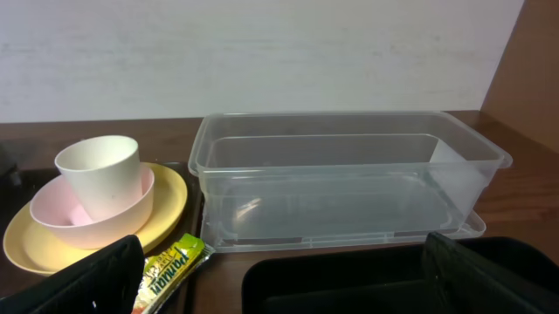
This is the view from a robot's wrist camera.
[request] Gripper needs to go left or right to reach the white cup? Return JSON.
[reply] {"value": "left"}
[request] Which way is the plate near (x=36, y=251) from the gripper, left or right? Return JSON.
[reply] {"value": "left"}
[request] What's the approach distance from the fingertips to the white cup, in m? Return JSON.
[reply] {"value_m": 0.174}
